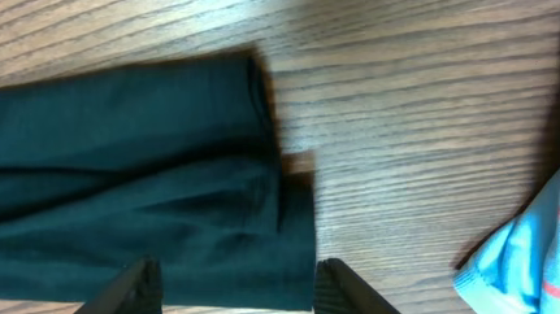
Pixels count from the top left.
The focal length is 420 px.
Q1. Taking the black fabric at (4,191) as reference, does the cloth at (524,282) lie to the right or left of it in the picture?
A1. right

Q2. Against the black fabric at (4,191), is the cloth at (524,282) down or up in the picture?
A2. down

Q3. If the gripper moves 10 cm forward, will its fingertips overshoot the black fabric at (4,191)?
A3. Nope

